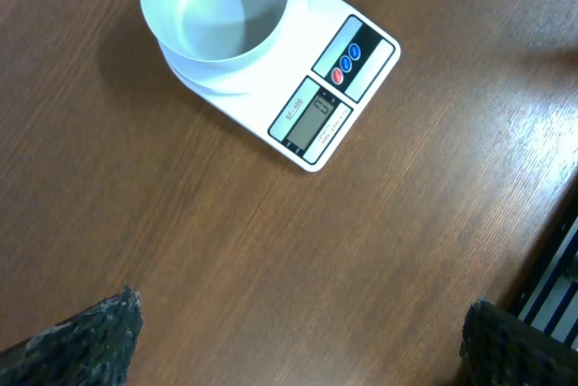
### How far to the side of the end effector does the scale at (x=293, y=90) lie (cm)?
1.4 centimeters left, more or less.

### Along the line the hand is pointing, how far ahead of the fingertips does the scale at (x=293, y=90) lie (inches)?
Looks like 10.6 inches.

